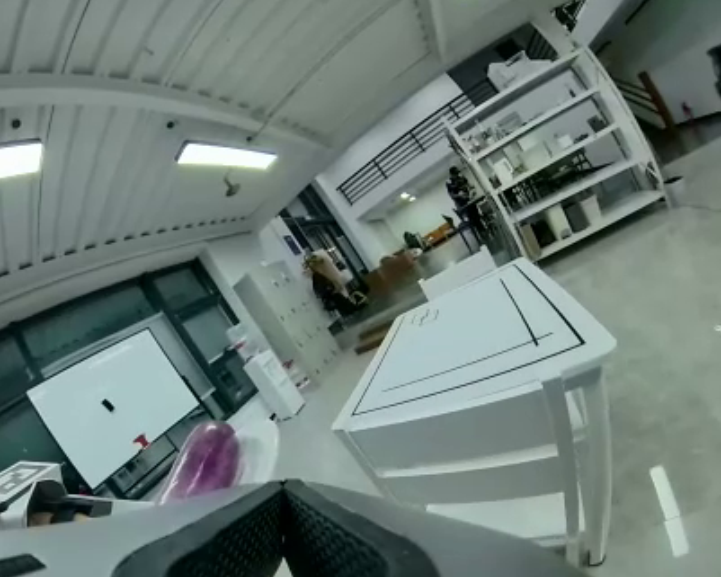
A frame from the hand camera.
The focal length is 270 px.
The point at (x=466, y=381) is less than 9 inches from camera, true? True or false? False
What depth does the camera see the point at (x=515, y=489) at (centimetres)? 32.6 centimetres
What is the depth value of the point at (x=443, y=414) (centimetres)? 35.0 centimetres
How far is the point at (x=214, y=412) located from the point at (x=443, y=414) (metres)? 3.517 metres
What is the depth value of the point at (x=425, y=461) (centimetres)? 38.2 centimetres
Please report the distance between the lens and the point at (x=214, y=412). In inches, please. 114.1 inches
